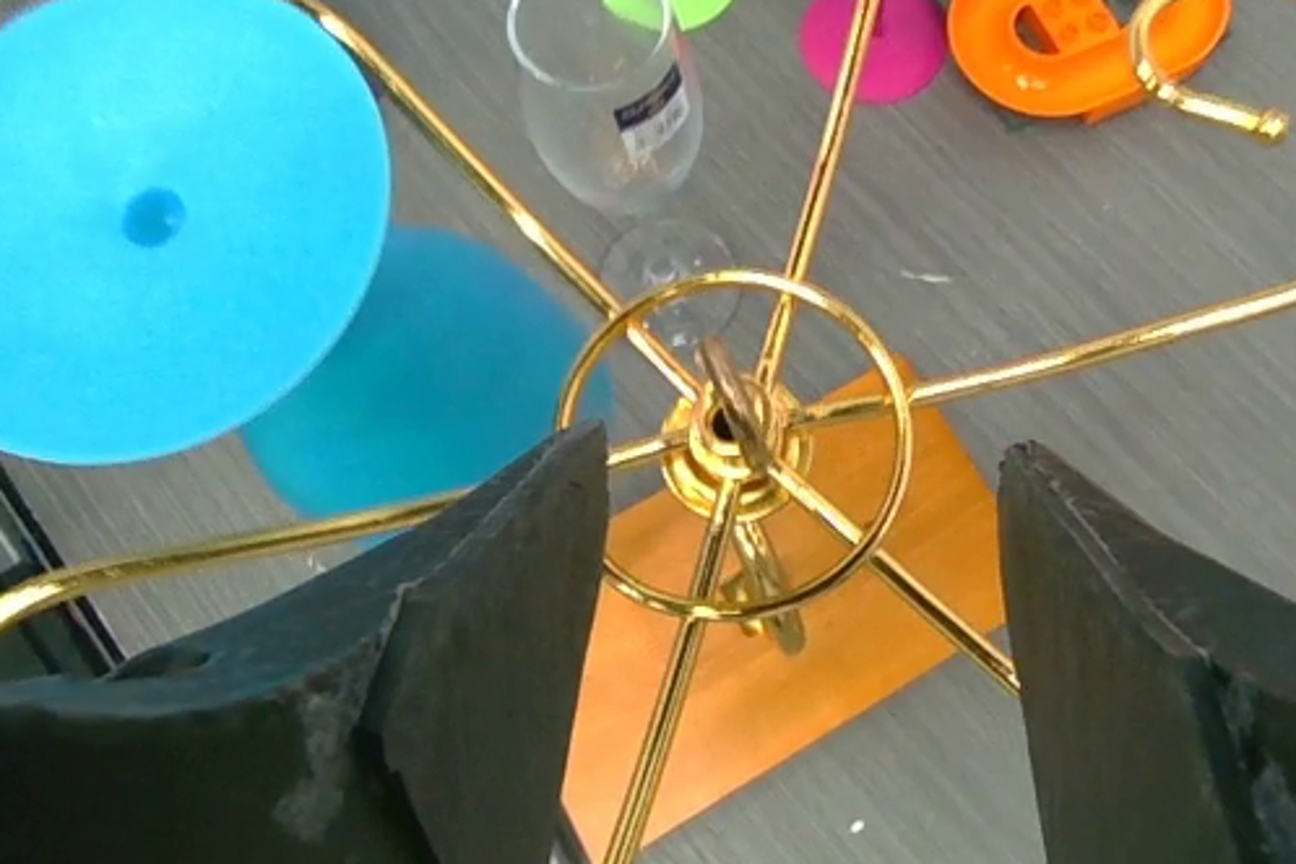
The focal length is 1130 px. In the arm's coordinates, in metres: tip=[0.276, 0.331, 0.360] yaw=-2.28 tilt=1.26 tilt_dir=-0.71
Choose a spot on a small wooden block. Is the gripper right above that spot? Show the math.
Small wooden block: pixel (766, 701)
Spot straight below the gripper: (800, 666)
Error right in the picture ~ -0.013 m
Error up in the picture ~ -0.014 m
Picture right, in the arm's axes = (cos(yaw), sin(yaw)) = (cos(-2.28), sin(-2.28)) = (-0.651, -0.759)
Picture up, in the arm's axes = (-sin(yaw), cos(yaw)) = (0.759, -0.651)
Move = error right * picture right + error up * picture up = -0.013 * (-0.651, -0.759) + (-0.014) * (0.759, -0.651) = (-0.002, 0.019) m
New position = tip + move = (0.276, 0.331) + (-0.002, 0.019) = (0.274, 0.350) m
Distance to move = sqrt((-0.002)**2 + 0.019**2) = 0.019 m
Lined up (within 0.02 m)? 0.019 < 0.02, so yes
